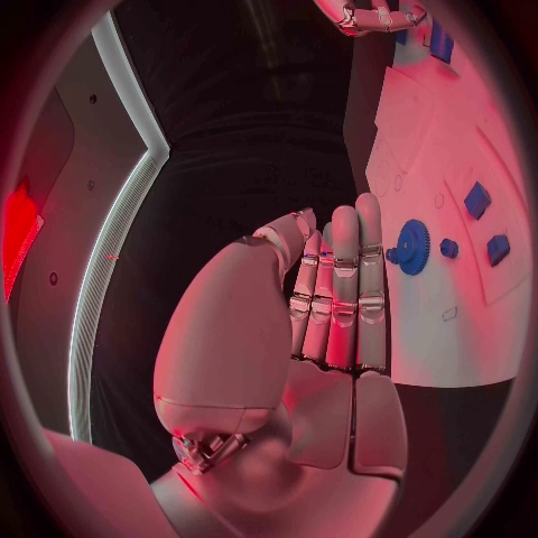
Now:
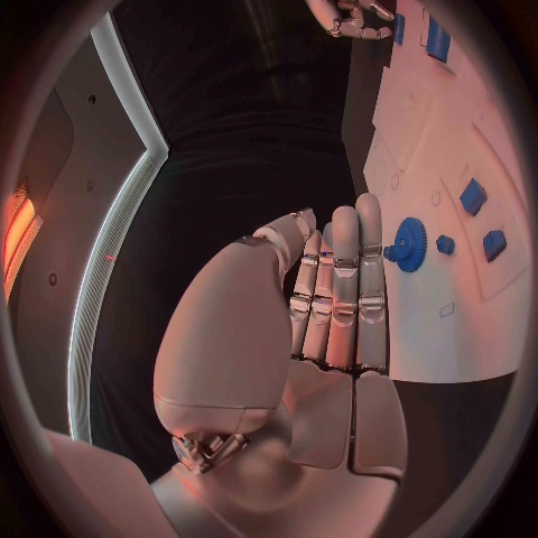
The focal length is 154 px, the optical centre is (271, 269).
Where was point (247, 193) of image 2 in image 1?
[248, 193]
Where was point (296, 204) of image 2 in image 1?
[297, 204]
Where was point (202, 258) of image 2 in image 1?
[203, 258]
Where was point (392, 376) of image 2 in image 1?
[394, 379]
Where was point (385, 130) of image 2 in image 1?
[387, 131]
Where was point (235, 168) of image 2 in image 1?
[237, 168]
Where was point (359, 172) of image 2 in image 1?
[361, 172]
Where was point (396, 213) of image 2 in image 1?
[398, 215]
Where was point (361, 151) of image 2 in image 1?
[363, 152]
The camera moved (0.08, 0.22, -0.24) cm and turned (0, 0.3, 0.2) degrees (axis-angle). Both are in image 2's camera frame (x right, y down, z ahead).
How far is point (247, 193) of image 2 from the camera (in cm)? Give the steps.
Match in image 1: (248, 193)
Lens distortion: too large to triangulate
Depth by eye: about 80.7 cm
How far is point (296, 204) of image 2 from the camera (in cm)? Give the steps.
Match in image 1: (297, 204)
Lens distortion: too large to triangulate
Depth by eye: about 73.9 cm
